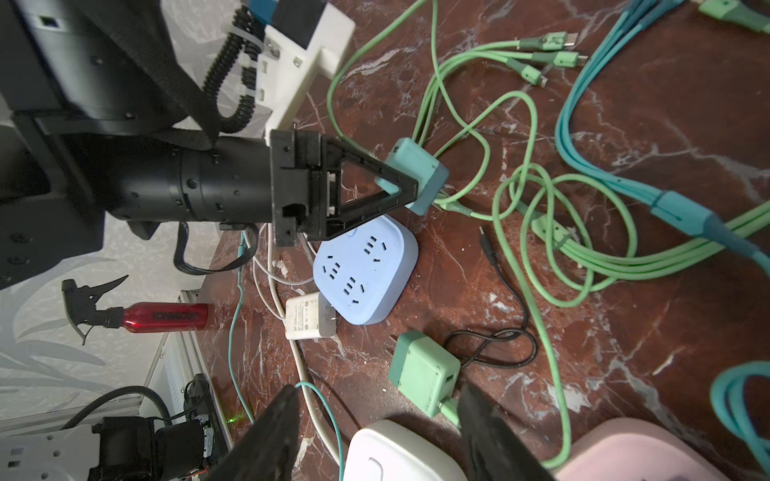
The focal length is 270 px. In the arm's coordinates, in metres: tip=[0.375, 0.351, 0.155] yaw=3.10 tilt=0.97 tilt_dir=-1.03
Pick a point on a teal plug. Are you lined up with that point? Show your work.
Teal plug: at (420, 166)
Going straight down, the gripper lands at: (491, 361)
Gap right in the image ~ -0.018 m
Gap up in the image ~ 0.129 m
Image right, in the arm's axes = (cos(yaw), sin(yaw)) = (cos(3.10), sin(3.10)) = (-0.999, 0.042)
Image up, in the arm's axes = (-sin(yaw), cos(yaw)) = (-0.042, -0.999)
Move = gap right * image right + gap up * image up = -0.018 * (-0.999, 0.042) + 0.129 * (-0.042, -0.999) = (0.013, -0.130) m
New position = tip + move = (0.375, 0.351) + (0.013, -0.130) = (0.388, 0.221) m
Distance to move = sqrt(0.013**2 + (-0.130)**2) = 0.131 m
Lined up (within 0.02 m)? 0.131 >= 0.02, so no
